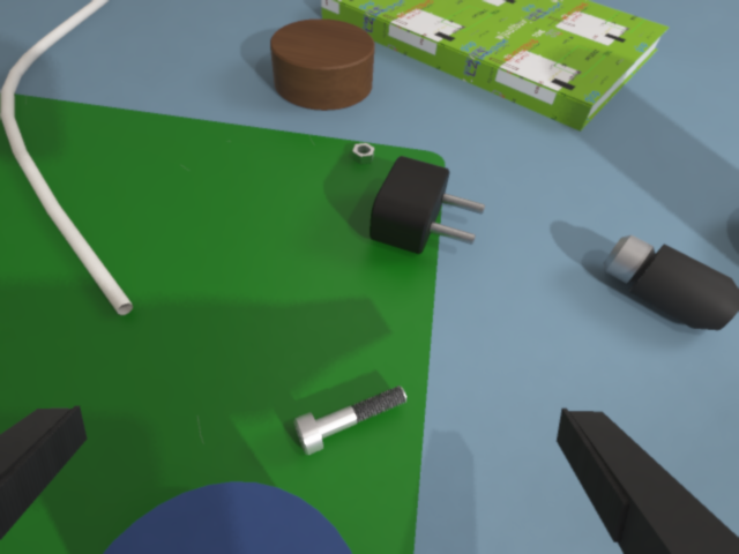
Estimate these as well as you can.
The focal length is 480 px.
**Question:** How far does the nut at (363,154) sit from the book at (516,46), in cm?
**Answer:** 13.5cm.

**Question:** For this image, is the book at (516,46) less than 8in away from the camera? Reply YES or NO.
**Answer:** NO.

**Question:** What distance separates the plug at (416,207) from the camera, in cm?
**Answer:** 18.3cm.

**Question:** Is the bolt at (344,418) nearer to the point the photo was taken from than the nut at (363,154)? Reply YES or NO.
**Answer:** YES.

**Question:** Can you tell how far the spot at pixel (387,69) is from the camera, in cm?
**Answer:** 29.6cm.

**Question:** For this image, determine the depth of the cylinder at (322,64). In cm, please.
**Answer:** 24.6cm.

